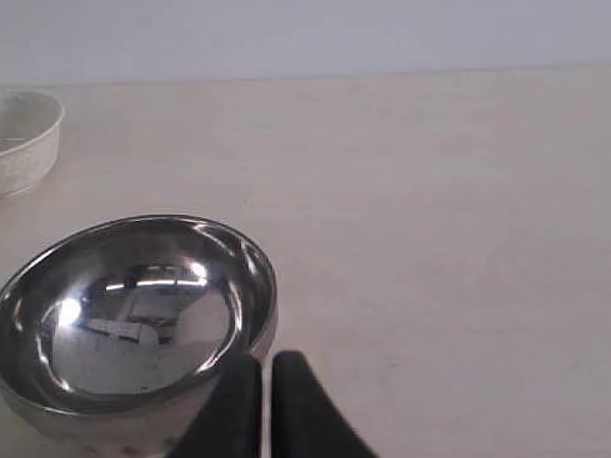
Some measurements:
Q: Give me the depth of the point at (376, 95). I need it in cm.
A: 63.6
Q: Give me the depth of the point at (401, 311). I need it in cm.
A: 37.7
Q: Give me the depth of the point at (536, 454). I need it in cm.
A: 29.8
Q: Give me the depth of the point at (437, 137). I need it in cm.
A: 55.7
Q: Give me the depth of the point at (610, 130). I need it in cm.
A: 55.7
Q: Give me the depth of the point at (359, 144). I need it in cm.
A: 55.1
Q: Can you tell how far the point at (26, 6) is from the camera in cm?
A: 62.7
